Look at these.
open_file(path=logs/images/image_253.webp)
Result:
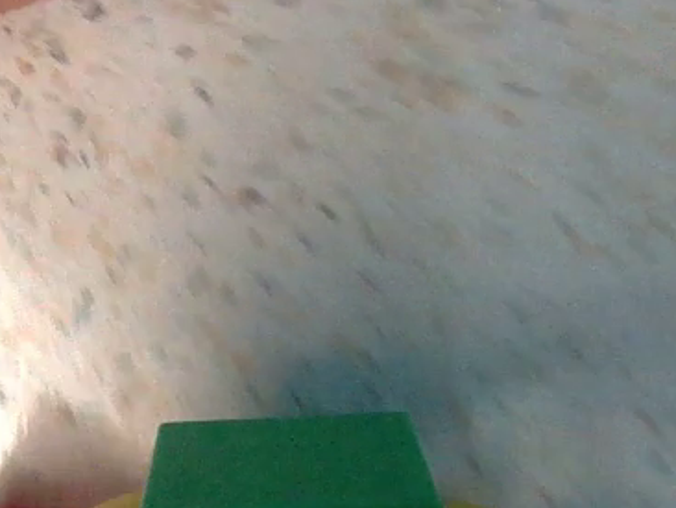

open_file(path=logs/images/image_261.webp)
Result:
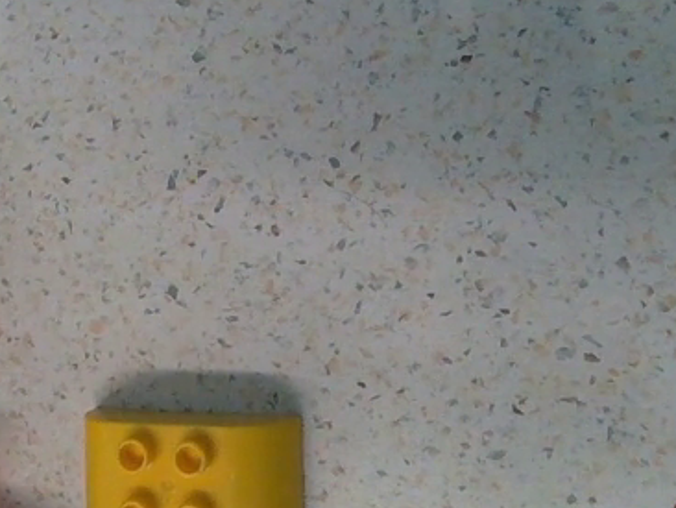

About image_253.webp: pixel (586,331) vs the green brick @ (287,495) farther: pixel (586,331)
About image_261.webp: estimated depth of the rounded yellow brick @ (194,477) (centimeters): 18.3
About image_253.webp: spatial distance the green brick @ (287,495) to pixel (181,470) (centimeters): 1.3
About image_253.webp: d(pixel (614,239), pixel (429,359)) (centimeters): 3.1
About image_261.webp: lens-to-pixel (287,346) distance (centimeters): 19.9
